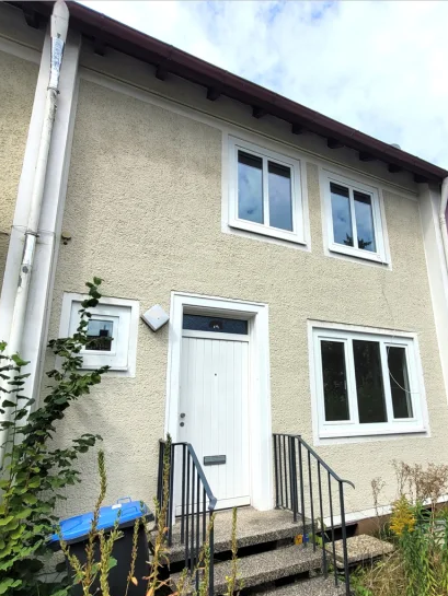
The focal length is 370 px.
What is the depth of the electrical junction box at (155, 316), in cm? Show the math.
Opposite edges: (147, 326), (165, 310)
Real size: about 27.9 cm
Apparent size = sqrt((165 - 147)^2 + (326 - 310)^2) = 24 px
Distance = focal length * real size / apparent size = 370 * 27.9 / 24 = 430.1 cm
